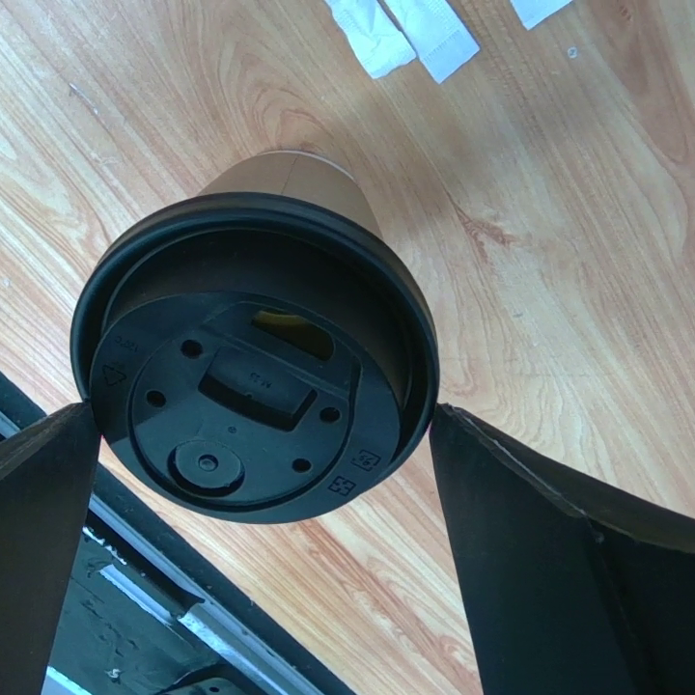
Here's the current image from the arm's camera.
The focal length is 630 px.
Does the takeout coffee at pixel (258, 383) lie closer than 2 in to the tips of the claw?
Yes
